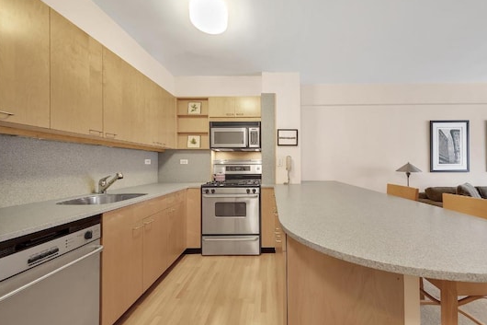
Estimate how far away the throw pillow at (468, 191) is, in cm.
320.2
